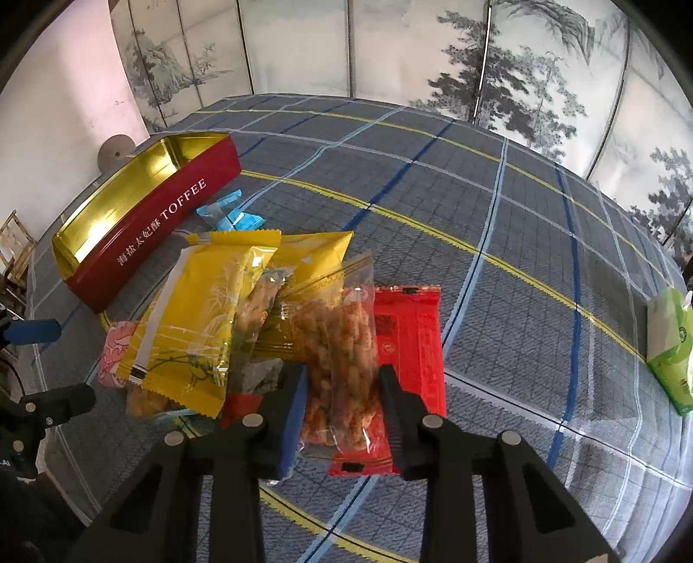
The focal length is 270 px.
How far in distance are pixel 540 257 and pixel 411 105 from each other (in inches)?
34.67

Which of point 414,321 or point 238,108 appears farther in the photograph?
point 238,108

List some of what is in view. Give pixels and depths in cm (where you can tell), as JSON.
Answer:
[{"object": "green tissue pack", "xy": [671, 351]}, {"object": "plaid tablecloth", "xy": [497, 195], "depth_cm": 24.1}, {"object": "painted folding screen", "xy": [541, 65]}, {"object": "red packet", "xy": [412, 341], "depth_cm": 14.1}]

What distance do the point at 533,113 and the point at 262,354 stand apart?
0.998 m

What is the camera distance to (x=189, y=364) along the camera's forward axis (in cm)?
10.2

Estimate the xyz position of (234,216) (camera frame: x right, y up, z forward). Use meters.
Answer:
(-0.087, 0.067, 0.196)

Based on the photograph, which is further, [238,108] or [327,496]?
[238,108]

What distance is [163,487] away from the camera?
4.2 centimetres

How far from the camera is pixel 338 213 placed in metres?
0.219

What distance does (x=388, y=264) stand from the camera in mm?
187

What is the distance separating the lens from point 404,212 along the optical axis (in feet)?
0.720

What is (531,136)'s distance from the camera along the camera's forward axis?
598 millimetres

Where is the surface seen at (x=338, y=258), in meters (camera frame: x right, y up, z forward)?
(-0.002, 0.027, 0.171)

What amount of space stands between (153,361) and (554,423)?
234 mm

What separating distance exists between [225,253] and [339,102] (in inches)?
18.91

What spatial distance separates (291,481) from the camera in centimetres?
11.2

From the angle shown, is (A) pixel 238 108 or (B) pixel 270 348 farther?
(A) pixel 238 108

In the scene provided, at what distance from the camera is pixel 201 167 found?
22.0 cm
